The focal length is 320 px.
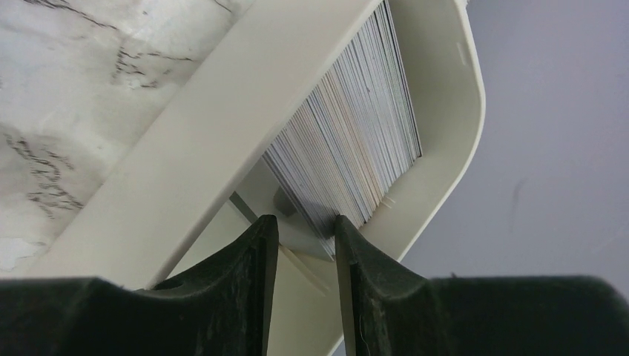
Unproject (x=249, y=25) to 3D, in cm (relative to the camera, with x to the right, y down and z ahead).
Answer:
(-2.5, -5.8, 12.0)

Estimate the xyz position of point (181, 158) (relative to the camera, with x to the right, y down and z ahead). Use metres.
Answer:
(-0.043, -0.007, 0.102)

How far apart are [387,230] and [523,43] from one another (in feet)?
0.61

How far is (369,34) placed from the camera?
4.82 inches

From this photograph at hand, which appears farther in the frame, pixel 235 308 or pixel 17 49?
pixel 17 49

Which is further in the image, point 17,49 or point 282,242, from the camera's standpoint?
point 282,242

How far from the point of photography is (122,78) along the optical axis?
0.408 feet

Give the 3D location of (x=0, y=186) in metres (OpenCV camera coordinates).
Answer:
(-0.114, 0.002, 0.115)

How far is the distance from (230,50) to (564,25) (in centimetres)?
23.1

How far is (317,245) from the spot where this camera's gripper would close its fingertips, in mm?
20

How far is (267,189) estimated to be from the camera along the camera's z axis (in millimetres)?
160

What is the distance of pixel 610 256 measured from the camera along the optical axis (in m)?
0.20

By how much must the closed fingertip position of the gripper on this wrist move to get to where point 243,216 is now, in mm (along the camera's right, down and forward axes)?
(-35, 2, 29)

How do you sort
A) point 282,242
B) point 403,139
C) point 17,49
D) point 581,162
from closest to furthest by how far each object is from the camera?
point 17,49, point 403,139, point 282,242, point 581,162

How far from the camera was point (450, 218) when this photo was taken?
0.26 m

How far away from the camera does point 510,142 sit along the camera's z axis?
0.772 feet

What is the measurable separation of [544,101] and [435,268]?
0.14 meters

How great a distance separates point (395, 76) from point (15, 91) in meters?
0.14

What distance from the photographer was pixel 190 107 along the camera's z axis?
115 millimetres

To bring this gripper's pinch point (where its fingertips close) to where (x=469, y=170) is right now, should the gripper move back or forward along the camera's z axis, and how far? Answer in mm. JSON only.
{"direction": "forward", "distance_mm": 105}

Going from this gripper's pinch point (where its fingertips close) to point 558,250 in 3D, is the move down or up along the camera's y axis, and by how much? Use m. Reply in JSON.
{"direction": "down", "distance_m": 0.028}

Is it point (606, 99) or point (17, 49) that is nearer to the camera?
point (17, 49)

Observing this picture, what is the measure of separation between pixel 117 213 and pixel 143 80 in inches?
2.19

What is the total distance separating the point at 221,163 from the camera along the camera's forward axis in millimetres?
89

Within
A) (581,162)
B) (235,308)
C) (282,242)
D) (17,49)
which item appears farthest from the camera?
(581,162)

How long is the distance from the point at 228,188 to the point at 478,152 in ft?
0.74

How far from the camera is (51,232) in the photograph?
5.13 inches
